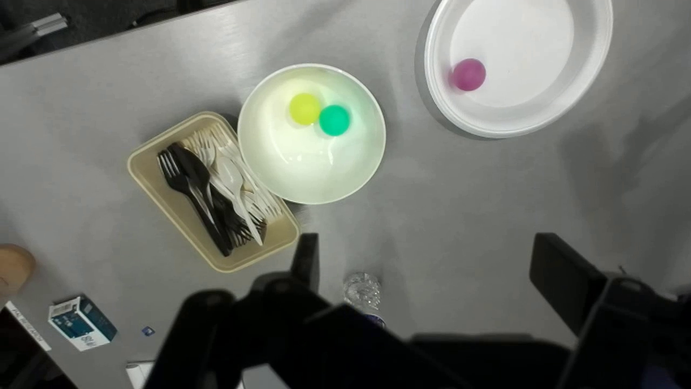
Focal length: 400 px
the flat white plate camera distance - 536 millimetres.
width of the pink ball at (468, 75) in scene - 43 millimetres.
the green ball at (334, 120) width, estimated - 40 millimetres.
estimated width of the yellow ball at (305, 108) - 40 millimetres.
